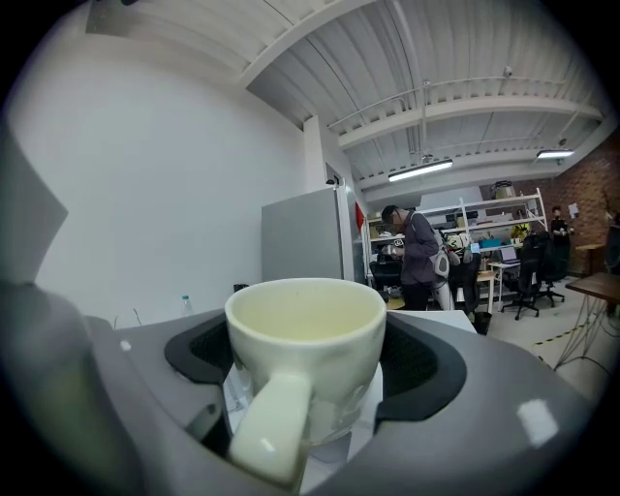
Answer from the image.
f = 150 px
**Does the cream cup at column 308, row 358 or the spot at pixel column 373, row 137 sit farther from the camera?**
The spot at pixel column 373, row 137

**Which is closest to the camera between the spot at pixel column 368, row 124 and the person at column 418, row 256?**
The person at column 418, row 256

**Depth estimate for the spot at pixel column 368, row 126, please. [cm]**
159.8 centimetres

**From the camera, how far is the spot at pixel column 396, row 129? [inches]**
56.5 inches

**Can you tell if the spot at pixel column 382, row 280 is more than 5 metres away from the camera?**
Nope

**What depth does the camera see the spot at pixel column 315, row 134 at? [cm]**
148.2 centimetres

